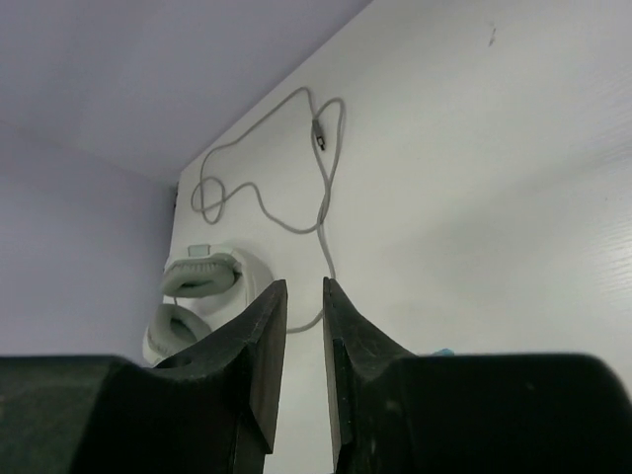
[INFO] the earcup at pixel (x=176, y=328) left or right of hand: left
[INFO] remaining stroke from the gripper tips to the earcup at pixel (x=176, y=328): 16.6 centimeters
